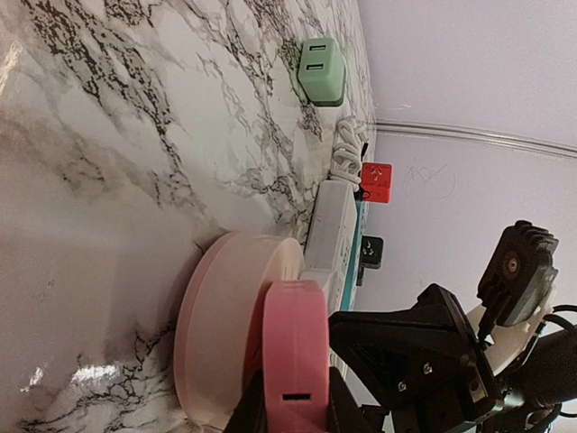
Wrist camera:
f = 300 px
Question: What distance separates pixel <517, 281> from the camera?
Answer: About 12.5 cm.

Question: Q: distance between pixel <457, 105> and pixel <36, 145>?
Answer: About 84.3 cm.

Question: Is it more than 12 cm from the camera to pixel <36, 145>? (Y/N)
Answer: N.

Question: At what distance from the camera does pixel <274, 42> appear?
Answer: About 16.2 cm.

